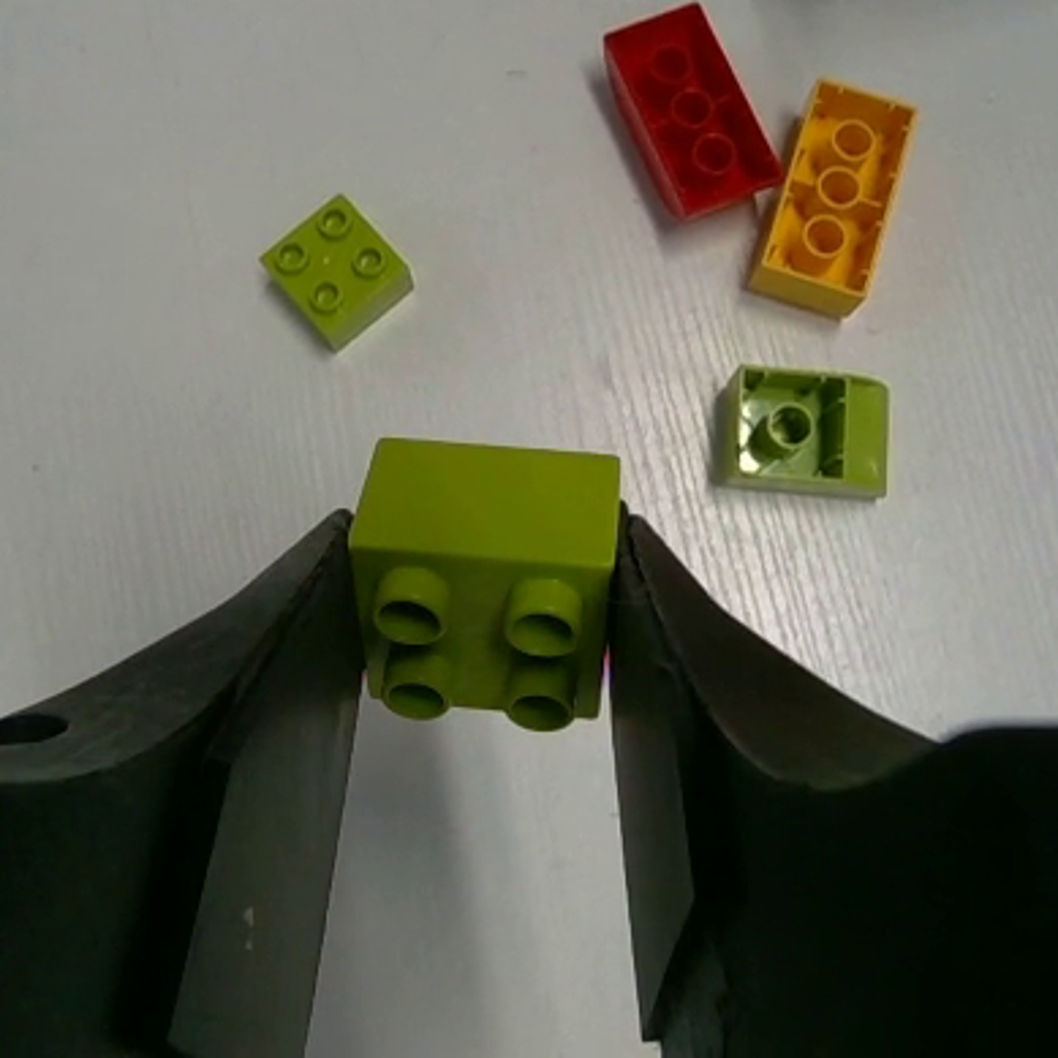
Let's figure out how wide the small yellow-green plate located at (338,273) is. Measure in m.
About 0.032 metres
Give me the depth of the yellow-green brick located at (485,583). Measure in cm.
About 12.7 centimetres
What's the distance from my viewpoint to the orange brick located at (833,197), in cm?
About 32.5 centimetres
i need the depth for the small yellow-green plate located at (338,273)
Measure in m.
About 0.310 metres
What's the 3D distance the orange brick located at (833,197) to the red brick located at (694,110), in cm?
About 5.0 centimetres
